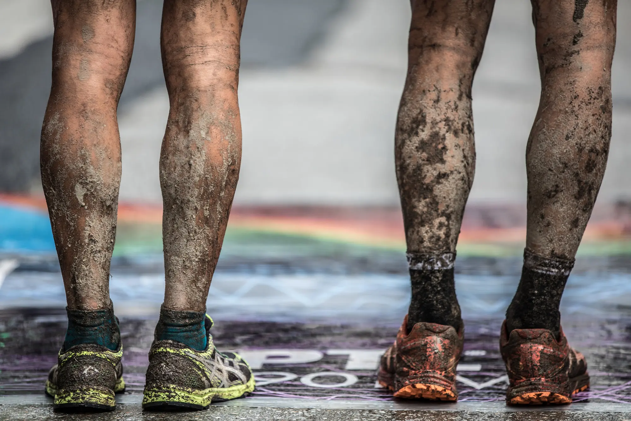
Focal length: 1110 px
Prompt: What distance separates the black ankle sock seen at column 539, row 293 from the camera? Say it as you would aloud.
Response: One hundred fifty-eight centimetres.

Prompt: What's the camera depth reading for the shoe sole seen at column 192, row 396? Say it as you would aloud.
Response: One hundred forty-six centimetres.

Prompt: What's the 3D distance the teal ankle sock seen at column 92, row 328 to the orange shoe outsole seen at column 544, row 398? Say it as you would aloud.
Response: Sixty-two centimetres.

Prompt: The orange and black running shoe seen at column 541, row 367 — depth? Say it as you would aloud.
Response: One hundred fifty-three centimetres.

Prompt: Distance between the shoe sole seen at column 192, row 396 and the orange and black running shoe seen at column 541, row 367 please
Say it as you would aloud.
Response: Forty-eight centimetres.

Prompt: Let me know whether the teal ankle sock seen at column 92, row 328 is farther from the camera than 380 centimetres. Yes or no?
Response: No.

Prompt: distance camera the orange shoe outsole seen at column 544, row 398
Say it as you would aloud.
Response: One hundred fifty centimetres.

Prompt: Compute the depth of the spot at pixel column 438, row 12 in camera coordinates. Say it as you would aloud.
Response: One hundred sixty-seven centimetres.

